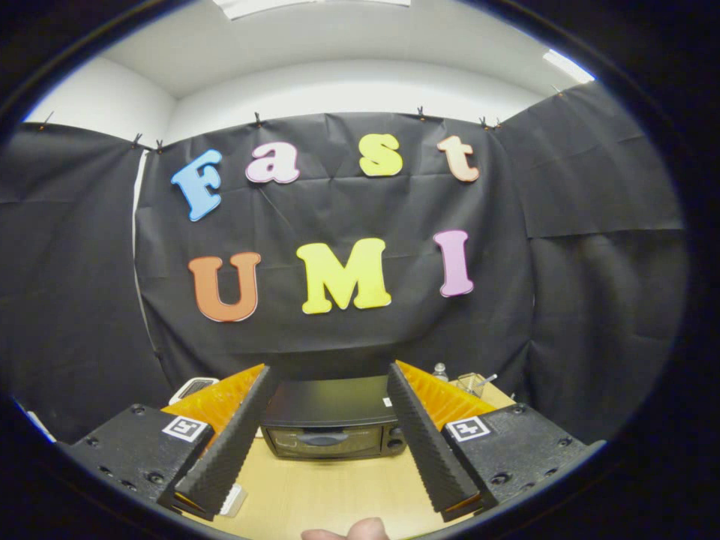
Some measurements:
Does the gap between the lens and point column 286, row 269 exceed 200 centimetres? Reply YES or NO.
NO.

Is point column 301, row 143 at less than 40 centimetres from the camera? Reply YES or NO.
NO.

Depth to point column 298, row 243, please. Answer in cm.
93.5 centimetres.

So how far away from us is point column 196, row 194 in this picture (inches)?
34.3 inches.

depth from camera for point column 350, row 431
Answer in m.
0.400 metres.

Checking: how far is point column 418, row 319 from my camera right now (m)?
0.956 metres.

